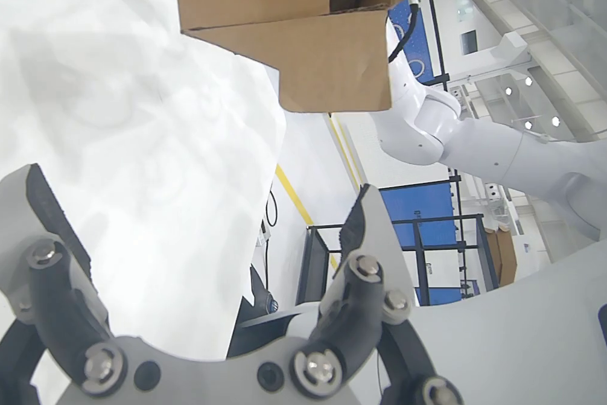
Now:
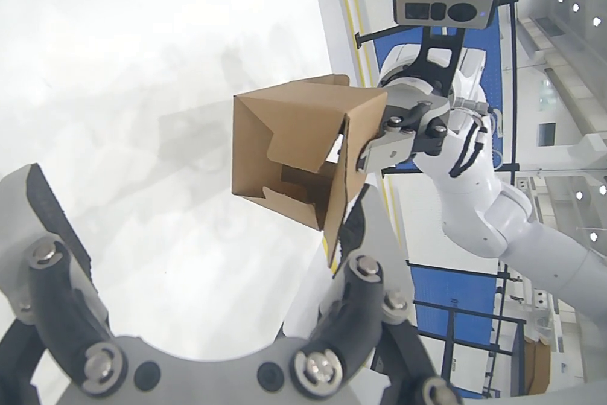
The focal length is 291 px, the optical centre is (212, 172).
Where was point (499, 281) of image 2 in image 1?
[452, 185]
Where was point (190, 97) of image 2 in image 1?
[55, 57]
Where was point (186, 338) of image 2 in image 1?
hidden
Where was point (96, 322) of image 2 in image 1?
on the gripper
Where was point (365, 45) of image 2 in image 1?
out of view
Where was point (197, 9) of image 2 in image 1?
out of view
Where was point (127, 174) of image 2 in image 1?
out of view
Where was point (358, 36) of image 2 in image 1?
out of view
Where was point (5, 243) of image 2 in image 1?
on the gripper
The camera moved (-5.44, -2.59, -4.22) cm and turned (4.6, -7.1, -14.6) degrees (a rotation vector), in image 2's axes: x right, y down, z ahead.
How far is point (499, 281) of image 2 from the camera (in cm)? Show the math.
Same point in image 1: (452, 185)
Lens distortion: too large to triangulate
Depth by eye ≈ 271.5 cm
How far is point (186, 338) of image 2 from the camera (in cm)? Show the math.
Same point in image 1: hidden, so can't triangulate
Depth by eye ≈ 30.6 cm
